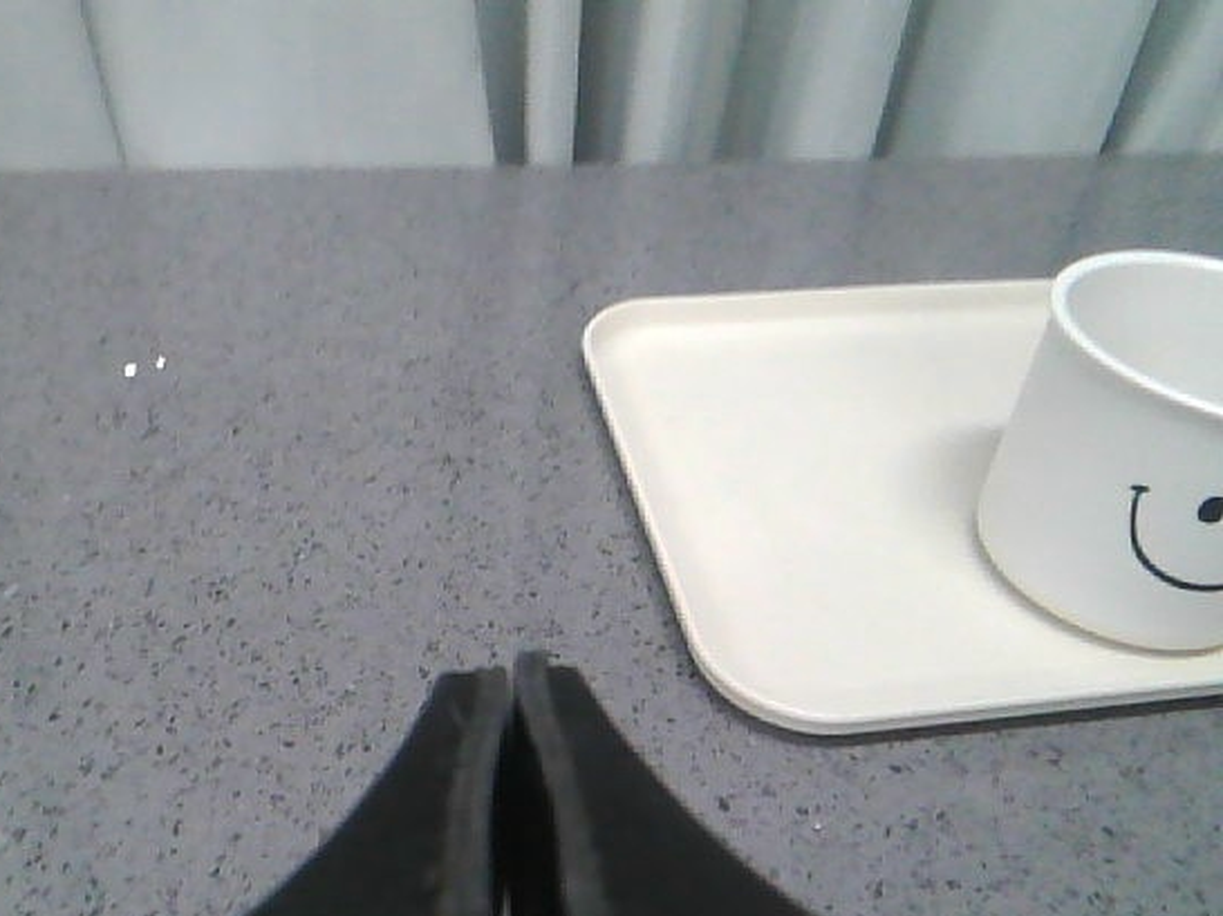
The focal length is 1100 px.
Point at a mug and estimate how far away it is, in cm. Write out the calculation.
Location: (1100, 502)
Opposite edges: (1099, 256), (1099, 634)
Span in pixels = 634 − 256 = 378 px
Physical span ≈ 11.2 cm
Distance from the camera = focal length × physical span / span in pixels = 1100 × 11.2 / 378 = 32.6 cm
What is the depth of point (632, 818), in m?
0.09
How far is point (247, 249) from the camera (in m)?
0.50
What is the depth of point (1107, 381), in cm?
29.2
